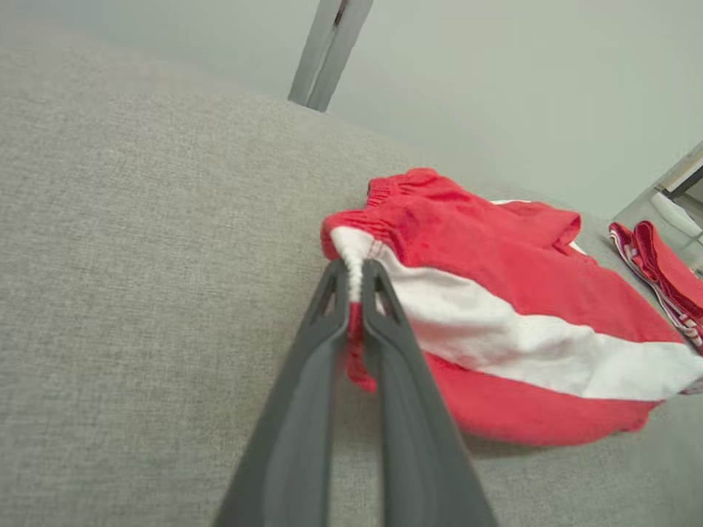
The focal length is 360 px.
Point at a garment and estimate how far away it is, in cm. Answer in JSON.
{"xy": [556, 357], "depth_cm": 17.7}
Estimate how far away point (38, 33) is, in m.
0.259
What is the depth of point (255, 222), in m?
0.210
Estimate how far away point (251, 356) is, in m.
0.157
